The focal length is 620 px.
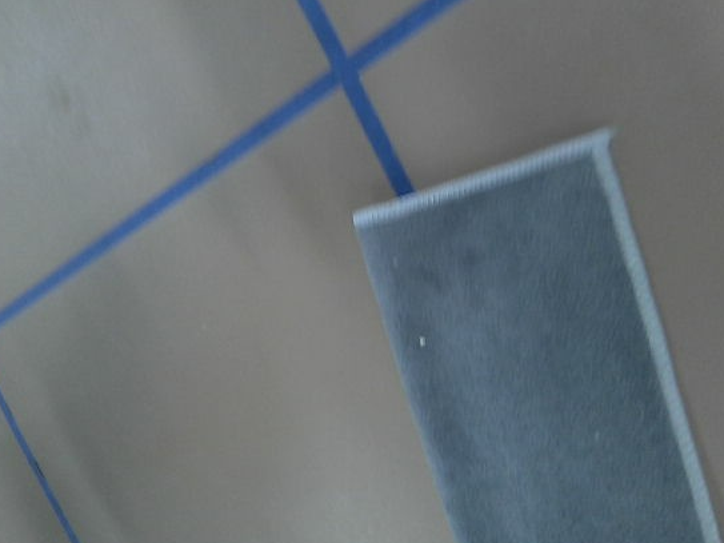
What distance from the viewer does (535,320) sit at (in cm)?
29.0

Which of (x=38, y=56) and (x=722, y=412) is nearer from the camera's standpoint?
(x=722, y=412)

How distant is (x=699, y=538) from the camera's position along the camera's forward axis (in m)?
0.28

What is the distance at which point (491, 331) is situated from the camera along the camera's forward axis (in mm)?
301

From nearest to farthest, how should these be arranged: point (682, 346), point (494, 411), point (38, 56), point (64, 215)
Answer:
point (682, 346) < point (494, 411) < point (38, 56) < point (64, 215)

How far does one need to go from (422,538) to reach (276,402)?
115 mm

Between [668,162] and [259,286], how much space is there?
220mm

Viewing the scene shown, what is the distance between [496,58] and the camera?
0.27m

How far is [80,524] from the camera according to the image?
1.629ft

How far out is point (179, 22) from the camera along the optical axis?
1.102ft

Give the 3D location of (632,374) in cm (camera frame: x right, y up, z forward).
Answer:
(12.1, -4.6, 27.8)

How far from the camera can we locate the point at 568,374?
0.949 ft

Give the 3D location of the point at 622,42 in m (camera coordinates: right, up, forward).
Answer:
(0.106, 0.094, 0.252)

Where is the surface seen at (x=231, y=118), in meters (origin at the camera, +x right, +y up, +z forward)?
(-0.072, 0.085, 0.338)

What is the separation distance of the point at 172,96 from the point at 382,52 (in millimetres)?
132

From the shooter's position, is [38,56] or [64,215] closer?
[38,56]

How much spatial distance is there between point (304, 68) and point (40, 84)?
0.644 feet

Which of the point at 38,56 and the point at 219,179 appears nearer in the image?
the point at 219,179

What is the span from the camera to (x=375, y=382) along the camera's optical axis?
1.118 ft

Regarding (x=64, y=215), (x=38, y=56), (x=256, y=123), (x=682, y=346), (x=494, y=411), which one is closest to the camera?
(x=682, y=346)

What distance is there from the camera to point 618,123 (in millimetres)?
260

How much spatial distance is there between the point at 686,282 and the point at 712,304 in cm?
1.4

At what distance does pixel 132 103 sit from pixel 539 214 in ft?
0.81
